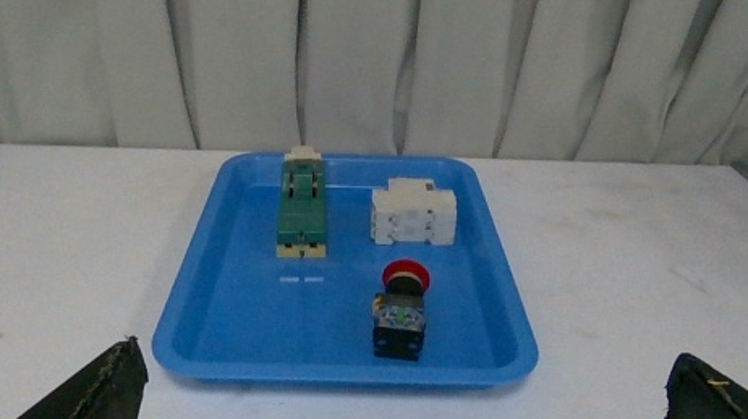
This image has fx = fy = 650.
Question: Is the button located at (402, 308) on the left or right of the gripper as seen in the photo?
Answer: Right.

Question: How far ahead of your fingertips is the button located at (402, 308), counting only the way the gripper faces, in centimetres?
Answer: 29.5 cm.

